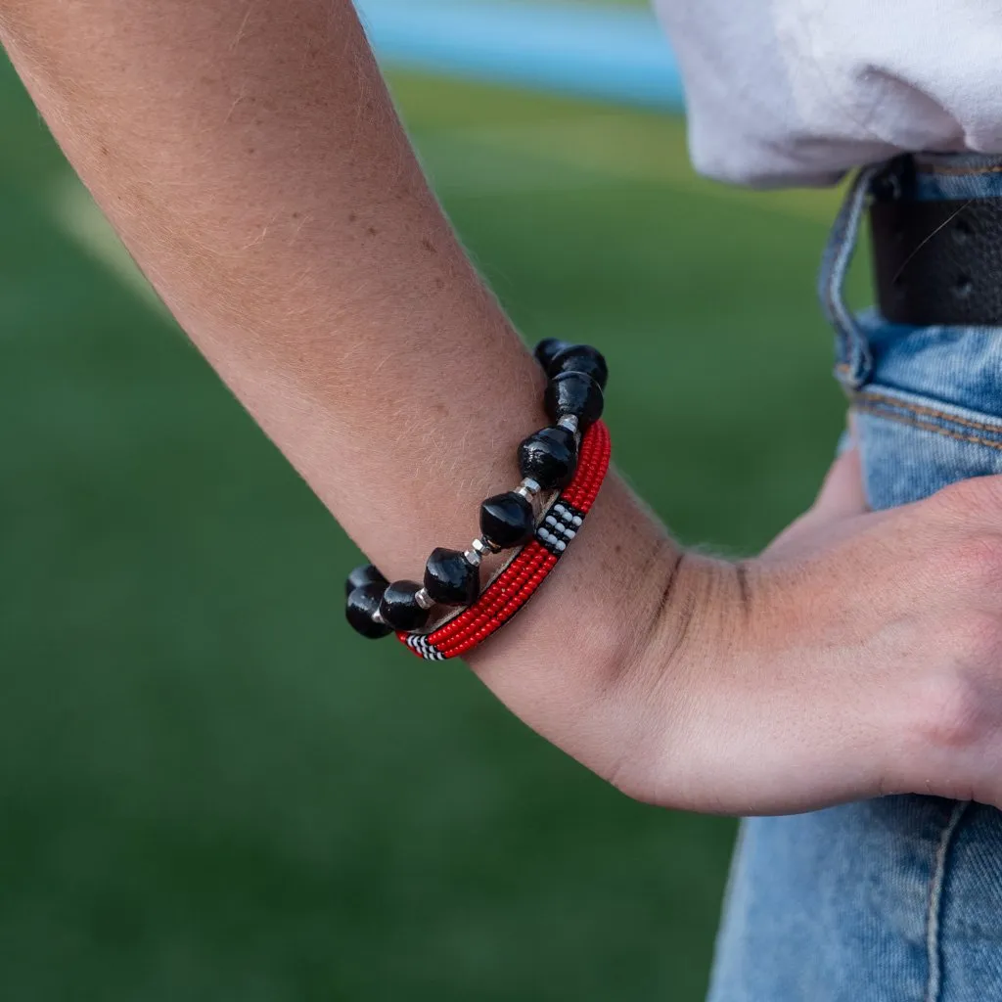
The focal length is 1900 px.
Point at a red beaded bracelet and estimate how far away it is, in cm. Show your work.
Location: (523, 561)
Opposite edges: (441, 660), (612, 447)
Apparent size = sqrt((612 - 441)^2 + (660 - 447)^2) = 273 px
True size ≈ 5.4 cm
Depth = focal length * true size / apparent size = 1900 * 5.4 / 273 = 37.6 cm
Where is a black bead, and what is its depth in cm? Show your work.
Location: (549, 458)
Opposite edges: (539, 485), (561, 428)
Apparent size = sqrt((561 - 539)^2 + (485 - 428)^2) = 61 px
True size ≈ 1.2 cm
Depth = focal length * true size / apparent size = 1900 * 1.2 / 61 = 37.4 cm
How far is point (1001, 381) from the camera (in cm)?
37.1
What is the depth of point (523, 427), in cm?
37.7
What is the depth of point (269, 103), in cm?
34.3
